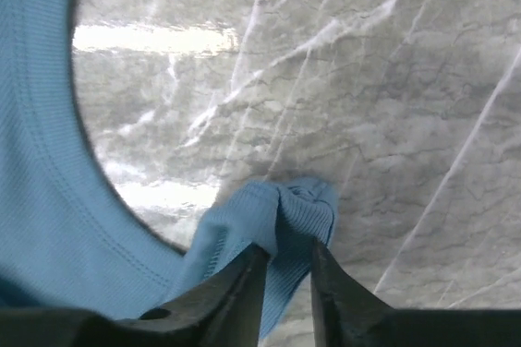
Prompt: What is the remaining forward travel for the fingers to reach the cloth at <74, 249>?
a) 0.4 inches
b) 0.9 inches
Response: a) 0.4 inches

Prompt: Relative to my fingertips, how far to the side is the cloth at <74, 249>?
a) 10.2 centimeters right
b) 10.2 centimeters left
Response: b) 10.2 centimeters left

